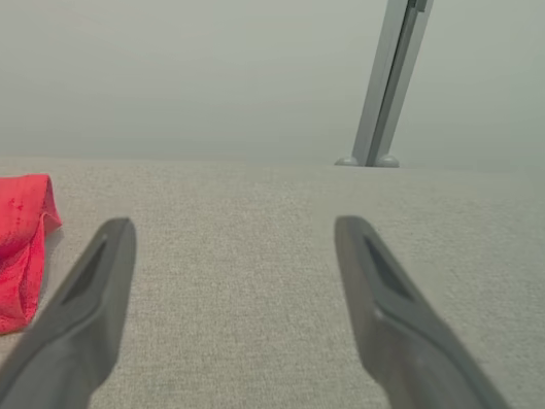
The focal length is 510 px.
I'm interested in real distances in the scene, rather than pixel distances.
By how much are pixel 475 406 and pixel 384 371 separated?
1.7cm

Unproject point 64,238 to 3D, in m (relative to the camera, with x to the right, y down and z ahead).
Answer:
(-0.140, 0.023, 0.333)

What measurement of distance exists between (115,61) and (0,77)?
159 mm

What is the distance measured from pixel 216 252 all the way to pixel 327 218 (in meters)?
0.10

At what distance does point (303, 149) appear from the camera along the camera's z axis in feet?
2.65

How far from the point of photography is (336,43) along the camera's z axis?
2.378ft

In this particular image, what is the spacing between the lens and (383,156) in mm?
846

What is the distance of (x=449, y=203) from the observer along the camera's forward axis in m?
0.45

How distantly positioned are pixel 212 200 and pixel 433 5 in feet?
1.67

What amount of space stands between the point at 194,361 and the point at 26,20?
0.57 metres

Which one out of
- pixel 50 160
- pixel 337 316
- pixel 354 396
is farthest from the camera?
pixel 50 160

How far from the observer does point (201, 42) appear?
69.2cm

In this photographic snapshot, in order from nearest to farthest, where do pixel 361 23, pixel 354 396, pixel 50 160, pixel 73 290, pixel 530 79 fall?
pixel 73 290 → pixel 354 396 → pixel 50 160 → pixel 361 23 → pixel 530 79

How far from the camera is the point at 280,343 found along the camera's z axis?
27.5 centimetres

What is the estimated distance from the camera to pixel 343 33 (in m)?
0.72

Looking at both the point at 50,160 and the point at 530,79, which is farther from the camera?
the point at 530,79

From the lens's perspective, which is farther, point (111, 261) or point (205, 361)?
point (205, 361)

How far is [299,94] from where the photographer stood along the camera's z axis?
75.7 cm

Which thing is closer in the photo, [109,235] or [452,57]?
[109,235]

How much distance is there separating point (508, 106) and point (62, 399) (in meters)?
0.89

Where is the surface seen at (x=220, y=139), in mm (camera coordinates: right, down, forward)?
(-80, -100, 774)

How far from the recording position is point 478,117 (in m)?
0.83

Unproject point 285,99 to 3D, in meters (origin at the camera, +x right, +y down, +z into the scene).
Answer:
(0.019, -0.158, 0.758)
